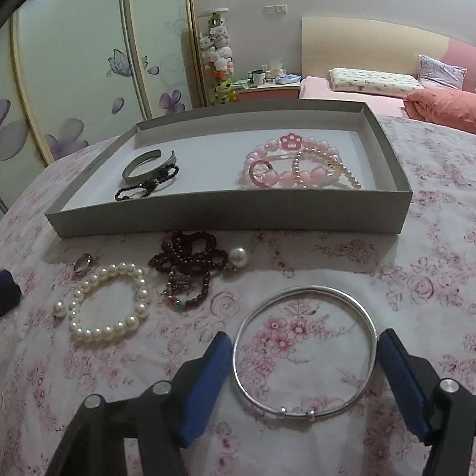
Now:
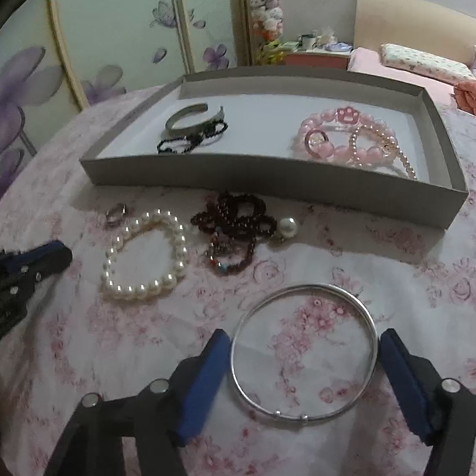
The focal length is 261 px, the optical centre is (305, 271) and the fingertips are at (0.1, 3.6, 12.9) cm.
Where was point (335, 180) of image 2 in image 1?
[282, 205]
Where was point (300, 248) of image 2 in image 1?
[254, 275]
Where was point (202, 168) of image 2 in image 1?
[157, 211]
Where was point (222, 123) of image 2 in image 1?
[174, 167]
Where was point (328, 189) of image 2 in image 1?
[276, 215]
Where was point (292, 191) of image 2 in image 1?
[241, 222]
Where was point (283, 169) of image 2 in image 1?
[231, 202]
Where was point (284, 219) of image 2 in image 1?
[234, 249]
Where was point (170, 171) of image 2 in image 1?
[128, 217]
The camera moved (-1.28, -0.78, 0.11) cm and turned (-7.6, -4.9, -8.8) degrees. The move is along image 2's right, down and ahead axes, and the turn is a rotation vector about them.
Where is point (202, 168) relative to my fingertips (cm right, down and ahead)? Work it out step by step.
In image 1: (157, 211)
Lens distortion: noticeable, but triangulation still works here
Without the rotation = (157, 211) rotated by (7.6, 4.9, 8.8) degrees = (193, 156)
Disparity in y = 156 - 168 = -12 px
Pixels from centre = 156 - 271 = -115 px
Depth = (focal length * move down - pixels from centre * move ahead) / disparity = (261 * (-0.78) - (-115) * 0.11) / (-12) = (-203.58 - (-12.65)) / (-12) = -190.93 / (-12) = 15.9 cm
Right of the camera: about -7.1 cm
Down from the camera: about -7.0 cm
Offset = (right, down, depth) - fingertips = (-7.1, -7.0, 15.9) - (0.1, 3.6, 12.9) = (-7.2, -10.6, 3.0) cm
Between the fingers? no
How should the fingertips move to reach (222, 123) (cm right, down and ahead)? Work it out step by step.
In image 1: (174, 167)
Lens distortion: too large to triangulate
Depth: about 20.9 cm
Right of the camera: about -7.9 cm
Down from the camera: about -14.0 cm
Offset = (right, down, depth) - fingertips = (-7.9, -14.0, 20.9) - (0.1, 3.6, 12.9) = (-8.0, -17.6, 8.0) cm
Between the fingers? no
